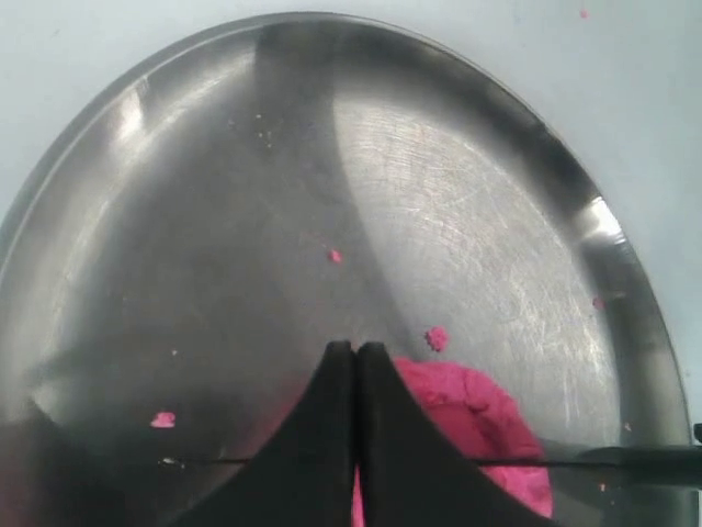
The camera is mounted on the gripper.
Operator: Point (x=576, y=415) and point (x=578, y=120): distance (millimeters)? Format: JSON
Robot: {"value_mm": 150}
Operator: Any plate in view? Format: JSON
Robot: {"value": true}
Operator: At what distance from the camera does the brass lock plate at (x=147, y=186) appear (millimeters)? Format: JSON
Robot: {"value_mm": null}
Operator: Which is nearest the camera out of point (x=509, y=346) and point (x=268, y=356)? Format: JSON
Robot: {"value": "point (x=268, y=356)"}
